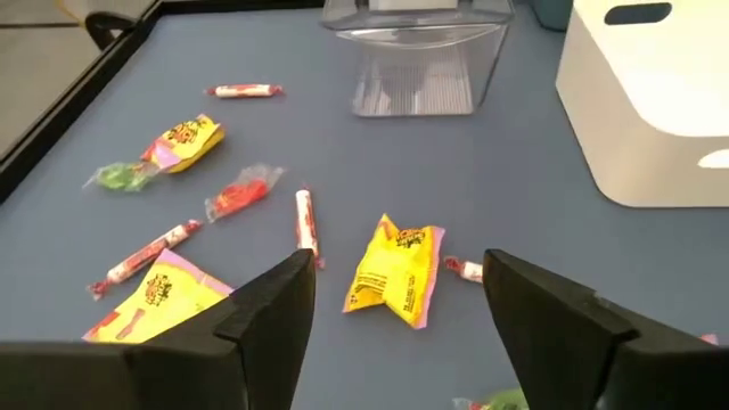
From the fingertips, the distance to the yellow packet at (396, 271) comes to 13.7 centimetres.
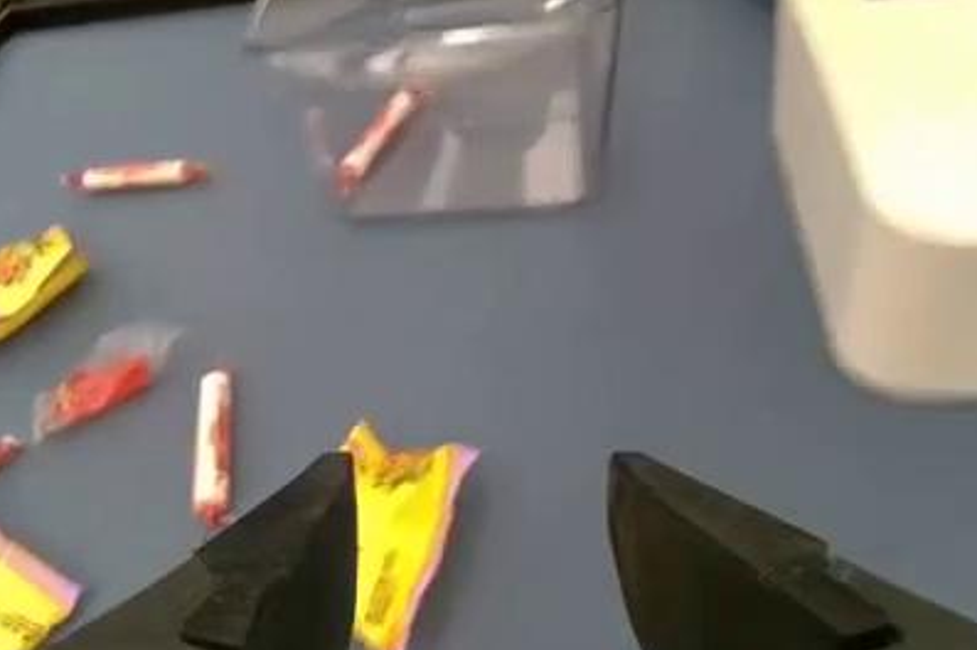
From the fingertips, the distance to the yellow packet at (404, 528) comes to 15.6 centimetres.
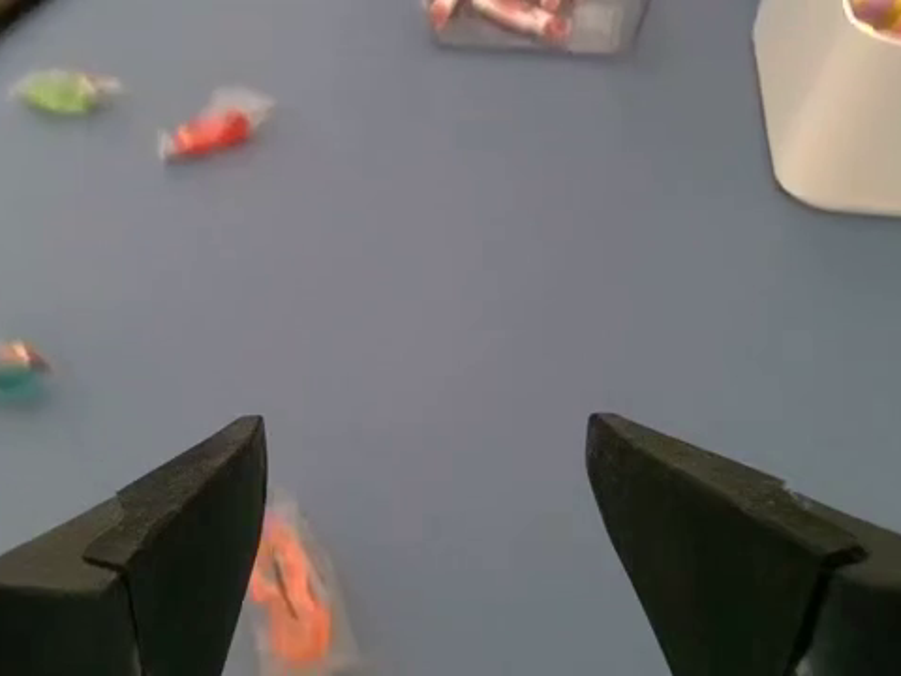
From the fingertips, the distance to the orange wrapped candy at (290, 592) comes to 11.0 centimetres.
